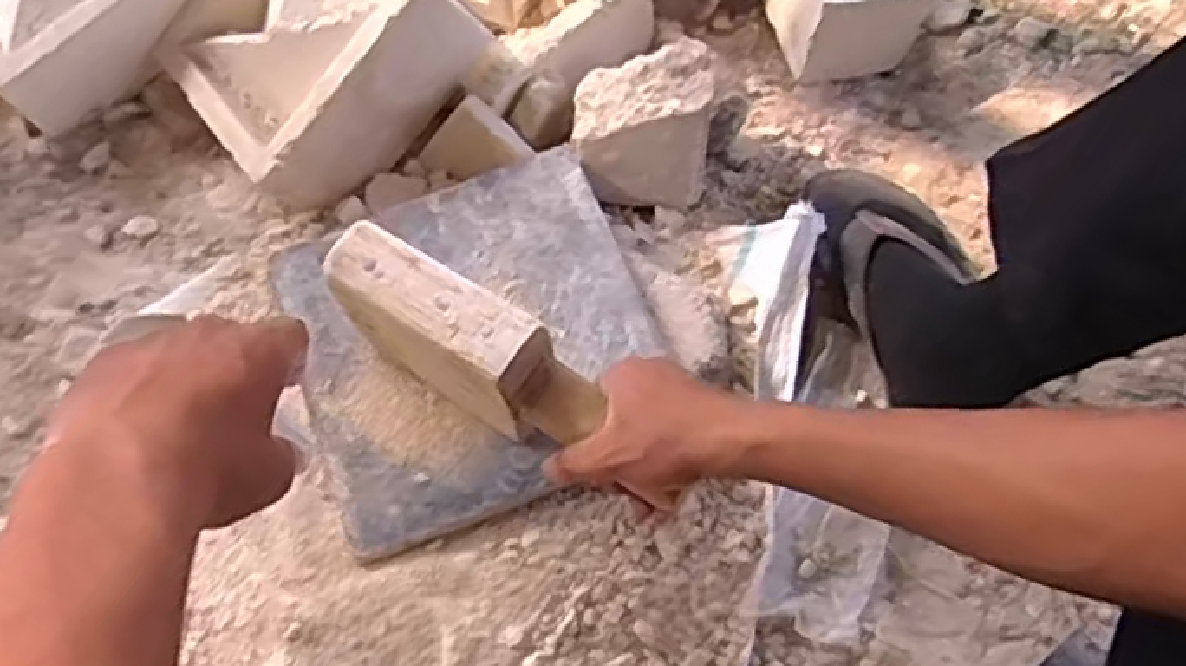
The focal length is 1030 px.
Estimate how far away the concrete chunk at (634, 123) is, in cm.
80.7
